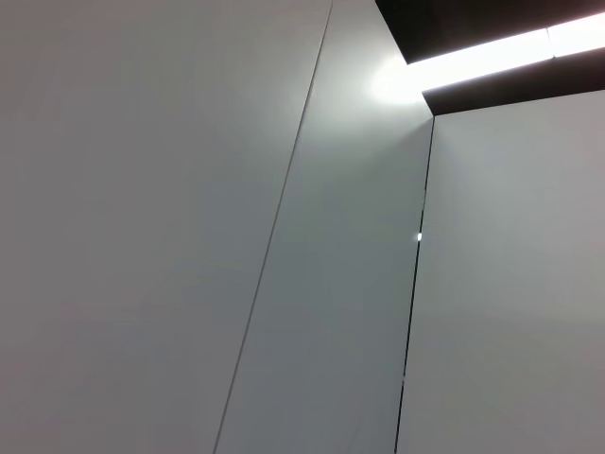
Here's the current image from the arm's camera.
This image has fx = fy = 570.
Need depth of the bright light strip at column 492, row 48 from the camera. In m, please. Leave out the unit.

2.63

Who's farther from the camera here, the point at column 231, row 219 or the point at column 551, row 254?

point at column 551, row 254

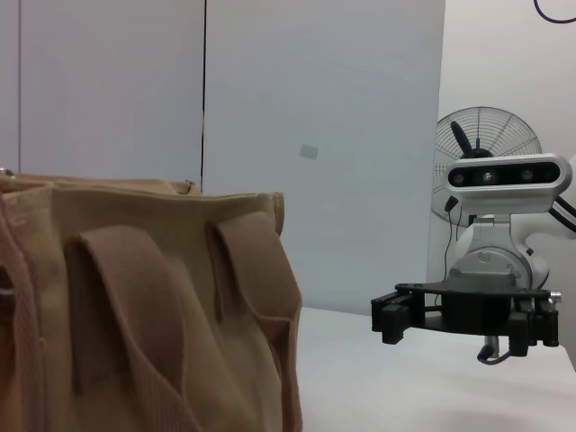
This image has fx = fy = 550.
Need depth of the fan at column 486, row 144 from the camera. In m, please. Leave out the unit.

2.38

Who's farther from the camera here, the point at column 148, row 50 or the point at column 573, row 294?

point at column 573, row 294

